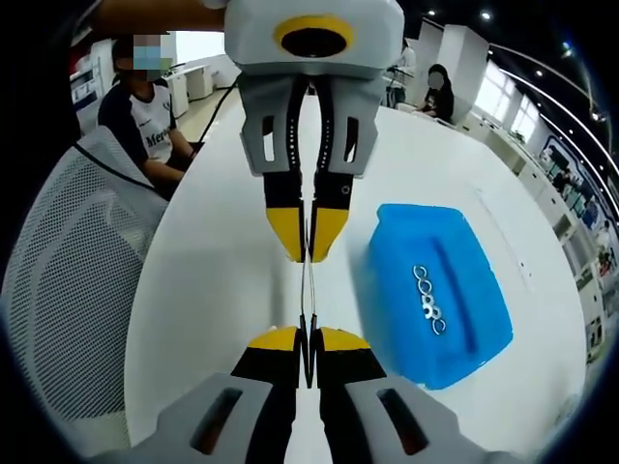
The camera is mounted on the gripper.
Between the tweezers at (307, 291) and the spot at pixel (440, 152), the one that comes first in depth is the tweezers at (307, 291).
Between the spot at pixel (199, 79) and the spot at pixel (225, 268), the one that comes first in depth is the spot at pixel (225, 268).
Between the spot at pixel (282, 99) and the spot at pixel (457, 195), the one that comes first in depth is the spot at pixel (282, 99).
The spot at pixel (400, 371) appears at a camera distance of 13.5 centimeters.
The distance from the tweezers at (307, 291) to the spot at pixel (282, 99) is 15.4 centimeters.
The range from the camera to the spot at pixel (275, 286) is 18.0 centimeters.
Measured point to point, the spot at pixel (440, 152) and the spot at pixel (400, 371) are 52.8 centimeters apart.
